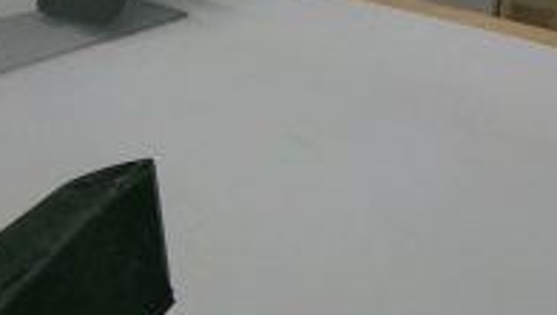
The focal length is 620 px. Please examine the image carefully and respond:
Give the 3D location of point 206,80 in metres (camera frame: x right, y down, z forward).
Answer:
(-0.042, -0.047, 0.392)

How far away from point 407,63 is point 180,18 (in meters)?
0.190

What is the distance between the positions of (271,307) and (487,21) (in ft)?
1.326

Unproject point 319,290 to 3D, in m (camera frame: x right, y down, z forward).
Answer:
(0.016, 0.049, 0.228)

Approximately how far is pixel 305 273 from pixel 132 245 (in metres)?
0.157

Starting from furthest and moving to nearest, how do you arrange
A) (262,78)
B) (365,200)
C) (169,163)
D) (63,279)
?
(262,78) > (169,163) > (365,200) > (63,279)

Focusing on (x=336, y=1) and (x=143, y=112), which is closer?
(x=143, y=112)

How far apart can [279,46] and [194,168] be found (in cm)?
16.0

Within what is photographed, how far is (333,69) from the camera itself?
0.402 meters

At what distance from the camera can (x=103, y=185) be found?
0.085m

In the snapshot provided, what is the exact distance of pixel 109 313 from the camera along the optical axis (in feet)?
0.264

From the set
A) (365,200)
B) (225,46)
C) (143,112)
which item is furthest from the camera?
(225,46)

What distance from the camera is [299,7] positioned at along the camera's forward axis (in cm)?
51.6

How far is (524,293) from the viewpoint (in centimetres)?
21.6

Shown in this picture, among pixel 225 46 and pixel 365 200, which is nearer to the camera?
pixel 365 200

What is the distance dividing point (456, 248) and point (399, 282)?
1.22 inches

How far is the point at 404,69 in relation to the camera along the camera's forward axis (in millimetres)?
397

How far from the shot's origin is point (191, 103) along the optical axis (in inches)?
14.46

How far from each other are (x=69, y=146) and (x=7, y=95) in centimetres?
8.3

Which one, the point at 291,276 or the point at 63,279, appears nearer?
the point at 63,279

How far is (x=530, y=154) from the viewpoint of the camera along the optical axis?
29.6 cm

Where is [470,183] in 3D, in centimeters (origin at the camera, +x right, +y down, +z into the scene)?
(9.0, 1.2, 27.9)

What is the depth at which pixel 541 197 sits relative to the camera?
26.6 centimetres
